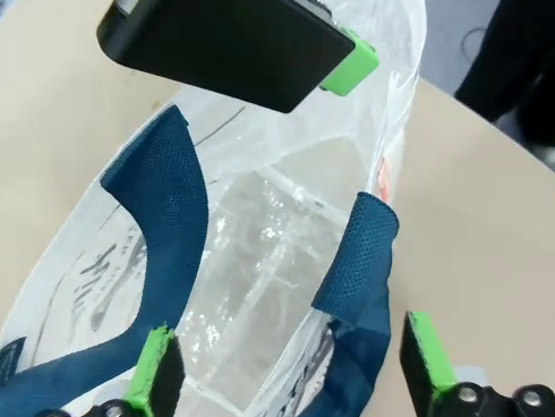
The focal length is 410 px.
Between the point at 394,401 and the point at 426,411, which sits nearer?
the point at 426,411

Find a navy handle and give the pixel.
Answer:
(363, 260)

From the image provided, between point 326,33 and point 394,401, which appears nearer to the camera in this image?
point 326,33

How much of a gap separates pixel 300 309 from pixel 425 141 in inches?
7.94

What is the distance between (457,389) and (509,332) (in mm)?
298

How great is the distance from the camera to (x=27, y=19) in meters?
0.52

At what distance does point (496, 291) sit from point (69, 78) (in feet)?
1.83

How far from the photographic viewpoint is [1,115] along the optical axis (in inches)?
19.10

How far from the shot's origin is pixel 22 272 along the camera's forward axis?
43.3 cm

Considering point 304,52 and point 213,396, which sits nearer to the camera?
point 304,52

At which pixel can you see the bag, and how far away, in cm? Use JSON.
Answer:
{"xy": [248, 272], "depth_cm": 40.1}

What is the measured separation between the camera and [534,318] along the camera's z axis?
1.053 ft

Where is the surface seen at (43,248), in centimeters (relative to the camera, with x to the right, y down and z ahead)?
(-28.1, 4.8, 43.8)

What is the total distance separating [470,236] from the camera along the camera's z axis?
0.34 m

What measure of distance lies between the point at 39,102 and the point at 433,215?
50.5 centimetres

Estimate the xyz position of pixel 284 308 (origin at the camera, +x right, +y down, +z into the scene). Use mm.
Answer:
(7, 97, 391)

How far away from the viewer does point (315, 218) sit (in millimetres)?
385

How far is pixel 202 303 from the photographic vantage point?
398 mm

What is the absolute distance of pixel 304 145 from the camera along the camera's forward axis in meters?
0.39
